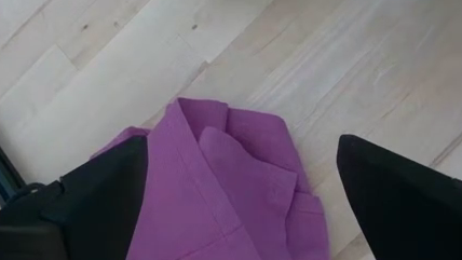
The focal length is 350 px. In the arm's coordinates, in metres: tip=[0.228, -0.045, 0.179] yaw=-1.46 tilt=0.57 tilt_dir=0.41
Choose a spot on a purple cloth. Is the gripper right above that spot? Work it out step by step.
Purple cloth: at (232, 192)
Spot straight below the gripper: (267, 157)
Gap right in the picture ≈ -0.023 m
Gap up in the picture ≈ -0.024 m
Picture right, in the arm's axes = (cos(yaw), sin(yaw)) = (cos(-1.46), sin(-1.46)) = (0.111, -0.994)
Picture up, in the arm's axes = (-sin(yaw), cos(yaw)) = (0.994, 0.111)
Move = gap right * picture right + gap up * picture up = -0.023 * (0.111, -0.994) + (-0.024) * (0.994, 0.111) = (-0.026, 0.020) m
New position = tip + move = (0.228, -0.045) + (-0.026, 0.020) = (0.202, -0.025) m
Length of the move = sqrt((-0.026)^2 + 0.020^2) = 0.033 m
Lined up (within 0.02 m)? 0.033 >= 0.02, so no
